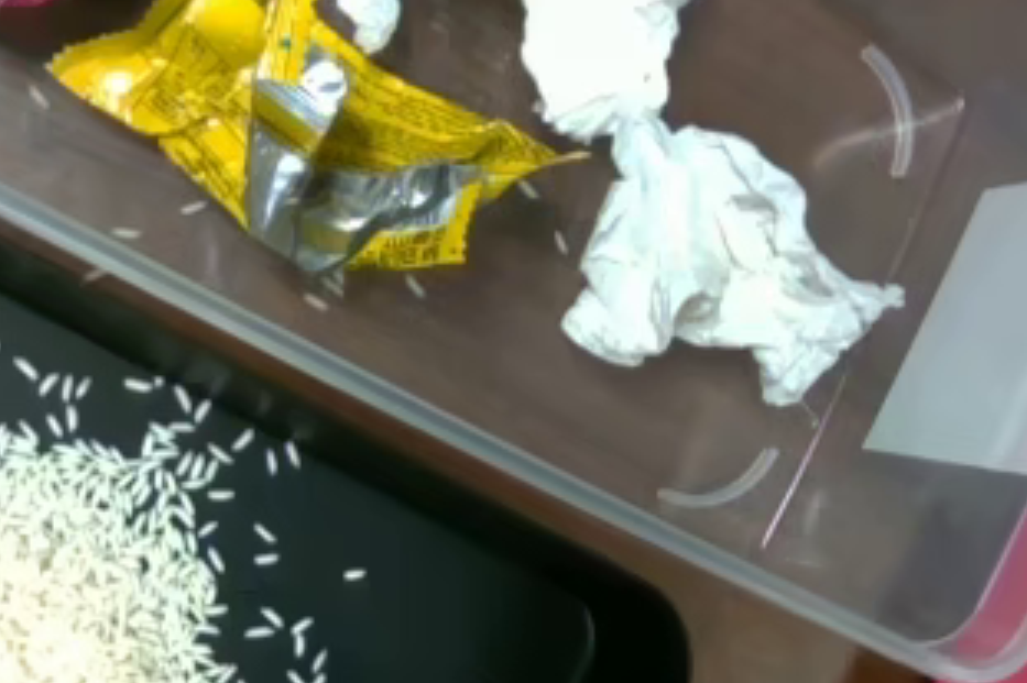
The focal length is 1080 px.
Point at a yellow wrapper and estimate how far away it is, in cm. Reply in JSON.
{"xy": [394, 146], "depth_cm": 24.4}
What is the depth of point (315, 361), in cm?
21.6
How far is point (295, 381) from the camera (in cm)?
26.2
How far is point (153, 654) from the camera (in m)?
0.264
